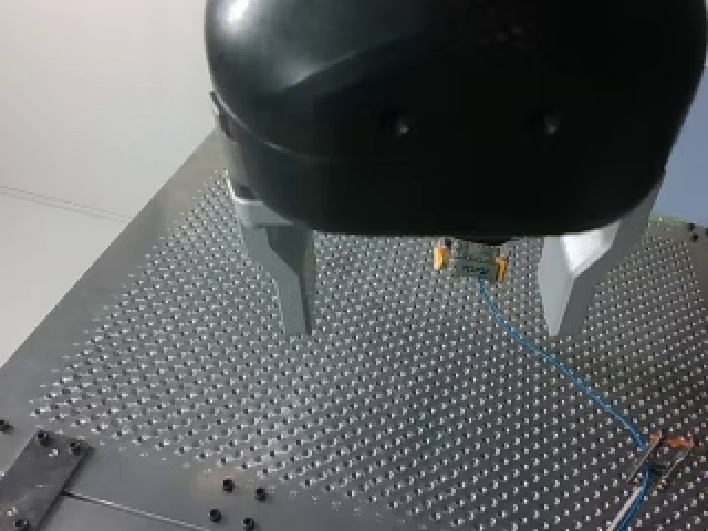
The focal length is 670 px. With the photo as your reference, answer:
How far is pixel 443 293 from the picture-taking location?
2.809 ft

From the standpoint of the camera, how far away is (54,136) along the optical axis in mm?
1866

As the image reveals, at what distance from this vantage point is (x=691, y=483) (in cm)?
66.8

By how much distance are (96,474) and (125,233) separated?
35.5 centimetres

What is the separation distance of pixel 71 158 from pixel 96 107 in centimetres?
19.4

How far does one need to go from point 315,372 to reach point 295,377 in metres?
0.023

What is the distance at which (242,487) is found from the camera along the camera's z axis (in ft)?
1.970

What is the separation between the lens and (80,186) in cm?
195.0

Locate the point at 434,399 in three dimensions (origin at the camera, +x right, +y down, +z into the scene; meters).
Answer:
(0.086, 0.143, 0.712)

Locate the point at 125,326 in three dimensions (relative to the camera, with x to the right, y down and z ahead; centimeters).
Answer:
(-24.7, 6.6, 73.6)

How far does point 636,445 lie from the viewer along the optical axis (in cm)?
69.8

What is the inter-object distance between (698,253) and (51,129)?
161.4cm

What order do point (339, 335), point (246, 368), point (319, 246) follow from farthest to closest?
1. point (319, 246)
2. point (339, 335)
3. point (246, 368)

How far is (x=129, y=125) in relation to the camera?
1797 millimetres

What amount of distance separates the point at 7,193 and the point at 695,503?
1.976 metres

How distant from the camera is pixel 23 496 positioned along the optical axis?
0.564 metres

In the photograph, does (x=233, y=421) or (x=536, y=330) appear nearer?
(x=233, y=421)

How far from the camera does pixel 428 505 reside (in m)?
0.611

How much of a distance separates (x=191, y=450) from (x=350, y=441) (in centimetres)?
15.0

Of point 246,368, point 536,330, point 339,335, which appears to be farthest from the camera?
point 536,330

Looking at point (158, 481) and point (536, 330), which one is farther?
point (536, 330)

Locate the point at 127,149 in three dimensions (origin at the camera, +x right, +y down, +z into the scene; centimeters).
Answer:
(-60.6, -31.0, 184.3)

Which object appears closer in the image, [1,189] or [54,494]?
[54,494]
